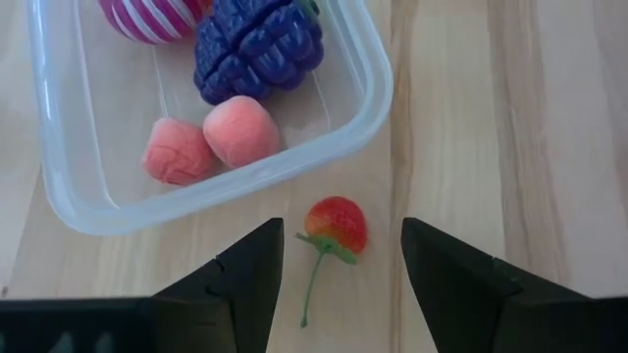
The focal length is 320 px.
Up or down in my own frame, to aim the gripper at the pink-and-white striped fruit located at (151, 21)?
up

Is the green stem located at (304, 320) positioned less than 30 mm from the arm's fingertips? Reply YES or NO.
NO

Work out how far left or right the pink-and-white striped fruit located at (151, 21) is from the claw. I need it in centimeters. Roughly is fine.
9 cm left

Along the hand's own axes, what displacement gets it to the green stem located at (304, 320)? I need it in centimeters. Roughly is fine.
2 cm left; 5 cm down; 1 cm forward

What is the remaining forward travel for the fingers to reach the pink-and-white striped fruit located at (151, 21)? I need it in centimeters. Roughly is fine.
6 cm

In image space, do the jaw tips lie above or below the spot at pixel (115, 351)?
above

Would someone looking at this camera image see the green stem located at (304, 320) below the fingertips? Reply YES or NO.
YES

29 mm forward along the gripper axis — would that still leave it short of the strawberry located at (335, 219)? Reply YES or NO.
NO

